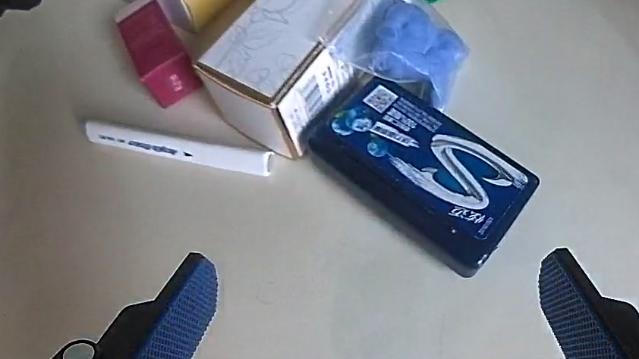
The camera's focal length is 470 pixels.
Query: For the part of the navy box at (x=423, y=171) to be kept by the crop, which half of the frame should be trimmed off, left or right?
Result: left
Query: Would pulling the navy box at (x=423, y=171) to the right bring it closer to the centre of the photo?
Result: no
